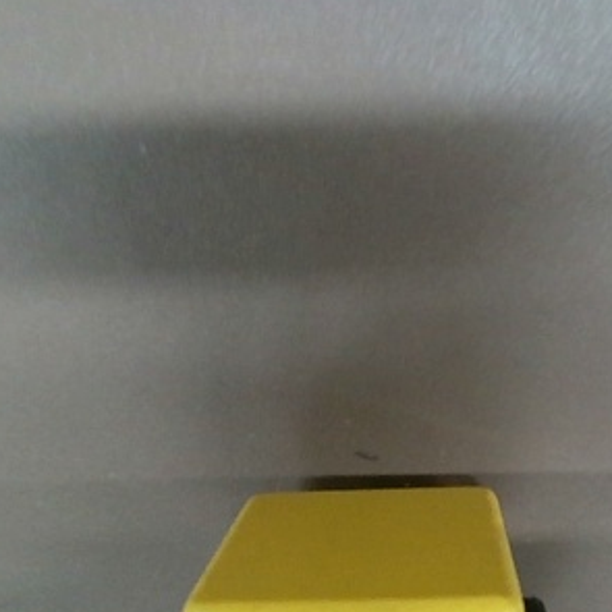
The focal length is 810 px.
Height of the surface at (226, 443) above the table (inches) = 0.0
